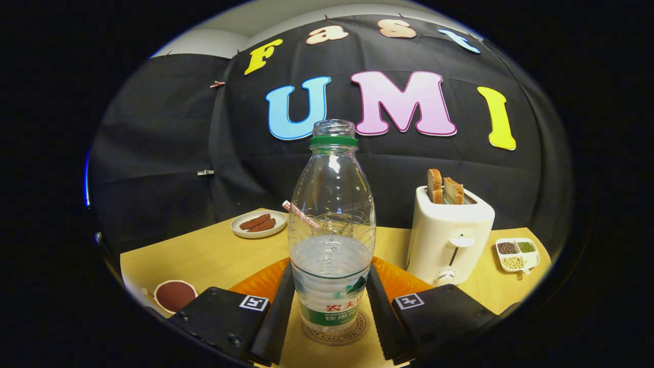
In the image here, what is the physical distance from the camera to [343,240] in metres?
0.092

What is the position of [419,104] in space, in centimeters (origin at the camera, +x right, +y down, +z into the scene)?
(28.2, -31.7, 41.6)

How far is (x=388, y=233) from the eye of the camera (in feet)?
1.331

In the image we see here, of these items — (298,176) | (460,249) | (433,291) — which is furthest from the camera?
(298,176)

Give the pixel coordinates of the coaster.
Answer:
(334, 339)

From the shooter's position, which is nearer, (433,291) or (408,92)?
(433,291)

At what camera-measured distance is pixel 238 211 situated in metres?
0.890

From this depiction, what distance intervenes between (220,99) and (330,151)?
3.964 feet

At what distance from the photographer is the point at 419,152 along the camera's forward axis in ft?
1.494

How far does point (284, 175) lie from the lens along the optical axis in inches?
27.27

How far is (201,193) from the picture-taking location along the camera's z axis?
80.0 centimetres

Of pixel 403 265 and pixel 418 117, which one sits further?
pixel 418 117

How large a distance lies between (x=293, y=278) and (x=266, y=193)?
28.77 inches

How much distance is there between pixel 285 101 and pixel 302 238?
2.369 feet

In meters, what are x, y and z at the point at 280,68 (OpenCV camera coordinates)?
(-0.254, -0.700, 0.591)

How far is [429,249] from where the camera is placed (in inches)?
6.74

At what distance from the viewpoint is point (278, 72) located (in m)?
0.598

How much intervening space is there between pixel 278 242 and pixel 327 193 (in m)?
0.404
